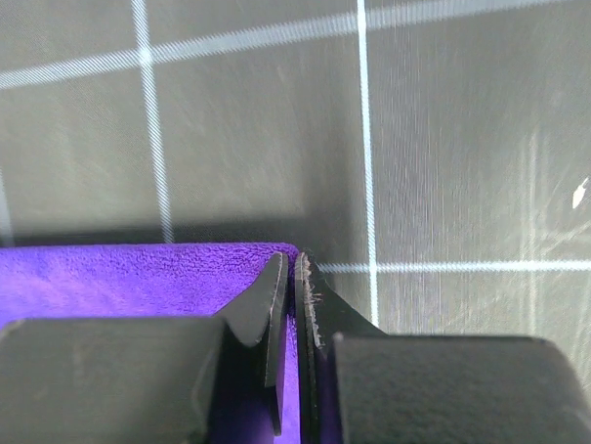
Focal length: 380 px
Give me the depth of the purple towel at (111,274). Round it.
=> 0.19 m.
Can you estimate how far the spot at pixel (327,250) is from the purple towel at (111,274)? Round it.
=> 0.11 m.
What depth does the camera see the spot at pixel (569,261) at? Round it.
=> 0.16 m.
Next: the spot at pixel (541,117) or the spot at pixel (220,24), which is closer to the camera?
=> The spot at pixel (541,117).
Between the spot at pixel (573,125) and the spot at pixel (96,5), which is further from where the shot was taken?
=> The spot at pixel (96,5).
